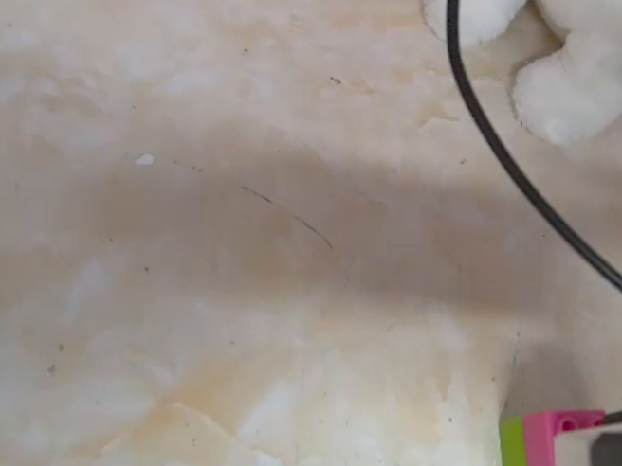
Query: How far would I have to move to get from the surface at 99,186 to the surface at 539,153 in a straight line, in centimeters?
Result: Around 22.6 cm.
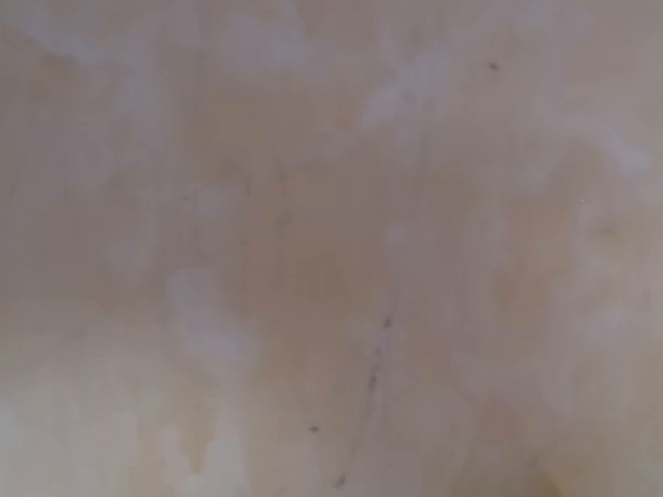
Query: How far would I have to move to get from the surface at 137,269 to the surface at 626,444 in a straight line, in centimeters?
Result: Around 10.9 cm.
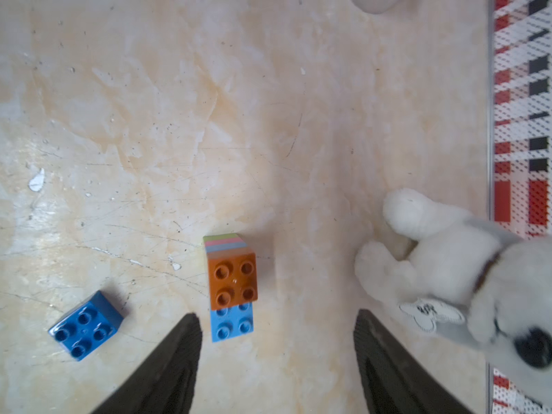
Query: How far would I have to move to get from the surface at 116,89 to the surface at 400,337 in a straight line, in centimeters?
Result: Around 41.4 cm.
